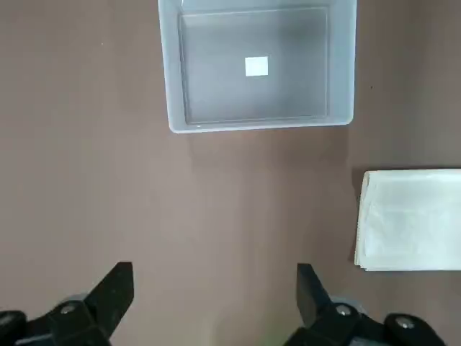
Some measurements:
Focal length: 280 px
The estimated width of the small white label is 44 mm.
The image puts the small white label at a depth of 564 mm.
